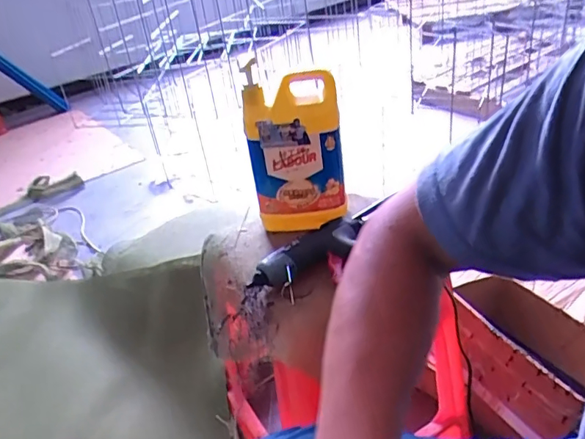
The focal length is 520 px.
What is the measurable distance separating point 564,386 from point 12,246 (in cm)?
173.8

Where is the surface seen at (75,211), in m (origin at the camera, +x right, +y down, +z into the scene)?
(-0.860, -0.033, 2.041)

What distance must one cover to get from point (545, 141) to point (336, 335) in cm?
19.1

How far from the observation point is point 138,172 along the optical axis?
7.088 feet

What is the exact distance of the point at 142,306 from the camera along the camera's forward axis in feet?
4.089

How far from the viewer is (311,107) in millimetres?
733

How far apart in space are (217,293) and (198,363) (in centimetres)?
37.4

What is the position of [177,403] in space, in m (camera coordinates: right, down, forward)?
(-0.241, 0.385, 1.080)

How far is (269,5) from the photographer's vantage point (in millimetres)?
2308

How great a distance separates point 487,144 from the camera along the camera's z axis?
13.31 inches

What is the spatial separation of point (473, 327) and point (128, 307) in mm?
801

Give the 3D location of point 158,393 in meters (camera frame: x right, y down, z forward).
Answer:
(-0.288, 0.373, 1.105)

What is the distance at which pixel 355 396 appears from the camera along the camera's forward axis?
0.348m

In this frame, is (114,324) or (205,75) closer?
(114,324)

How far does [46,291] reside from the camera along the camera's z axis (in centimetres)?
137.3

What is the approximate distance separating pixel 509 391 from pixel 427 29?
2.073 metres

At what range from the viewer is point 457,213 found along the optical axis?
1.159 ft

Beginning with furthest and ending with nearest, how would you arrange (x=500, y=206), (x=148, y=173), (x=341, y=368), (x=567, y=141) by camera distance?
(x=148, y=173) > (x=341, y=368) > (x=500, y=206) > (x=567, y=141)

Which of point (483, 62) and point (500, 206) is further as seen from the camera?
point (483, 62)

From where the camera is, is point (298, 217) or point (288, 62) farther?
point (288, 62)

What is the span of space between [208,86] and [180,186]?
450 mm

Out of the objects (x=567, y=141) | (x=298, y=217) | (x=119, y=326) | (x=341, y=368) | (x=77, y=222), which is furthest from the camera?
(x=77, y=222)

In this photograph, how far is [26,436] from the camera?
102.2 centimetres
